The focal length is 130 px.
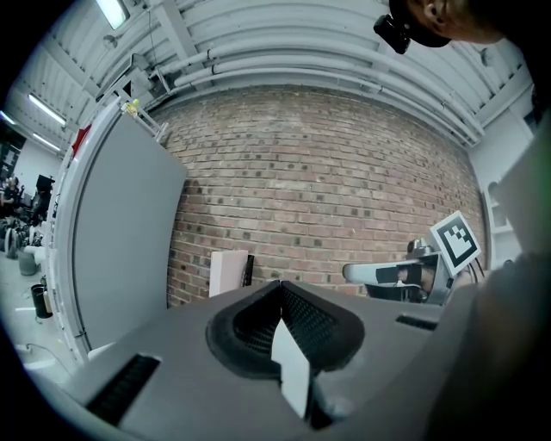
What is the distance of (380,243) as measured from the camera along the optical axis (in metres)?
0.601

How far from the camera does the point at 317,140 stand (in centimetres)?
74.1

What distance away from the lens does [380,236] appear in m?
0.608

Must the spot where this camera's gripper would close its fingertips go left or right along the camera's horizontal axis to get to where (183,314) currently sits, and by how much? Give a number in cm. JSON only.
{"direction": "left", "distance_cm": 5.6}

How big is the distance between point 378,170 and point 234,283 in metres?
1.018

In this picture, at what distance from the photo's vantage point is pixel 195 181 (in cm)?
74.1

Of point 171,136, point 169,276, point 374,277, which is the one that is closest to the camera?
point 374,277

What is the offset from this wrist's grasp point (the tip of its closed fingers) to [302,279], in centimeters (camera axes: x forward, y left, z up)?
(48.7, -11.7, -24.8)

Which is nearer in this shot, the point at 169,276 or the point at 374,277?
the point at 374,277

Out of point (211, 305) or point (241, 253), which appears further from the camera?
point (241, 253)

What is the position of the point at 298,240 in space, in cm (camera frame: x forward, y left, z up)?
(63.5, -10.5, -11.2)

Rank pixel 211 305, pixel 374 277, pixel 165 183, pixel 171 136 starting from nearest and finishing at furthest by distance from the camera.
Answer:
pixel 211 305
pixel 374 277
pixel 165 183
pixel 171 136

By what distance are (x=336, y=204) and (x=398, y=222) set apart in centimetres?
42.4

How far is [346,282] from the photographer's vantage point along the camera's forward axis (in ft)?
1.896

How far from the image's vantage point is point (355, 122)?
0.765 meters

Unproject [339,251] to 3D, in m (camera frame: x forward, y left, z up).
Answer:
(0.611, -0.317, -0.167)

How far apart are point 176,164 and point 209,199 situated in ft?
0.903

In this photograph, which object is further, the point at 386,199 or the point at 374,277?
the point at 386,199

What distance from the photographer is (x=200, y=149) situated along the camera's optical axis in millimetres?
792

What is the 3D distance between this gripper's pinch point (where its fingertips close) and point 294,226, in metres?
0.546

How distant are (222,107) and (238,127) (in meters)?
0.384

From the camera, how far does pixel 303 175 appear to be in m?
0.699

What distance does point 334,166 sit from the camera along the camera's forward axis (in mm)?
700

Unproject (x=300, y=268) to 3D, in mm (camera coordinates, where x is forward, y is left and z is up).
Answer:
(609, -113, -246)

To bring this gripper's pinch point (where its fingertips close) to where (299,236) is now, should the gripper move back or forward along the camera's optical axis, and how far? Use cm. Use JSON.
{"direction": "forward", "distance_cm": 52.9}

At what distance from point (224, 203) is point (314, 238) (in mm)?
521

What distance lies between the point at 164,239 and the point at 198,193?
1.080 feet
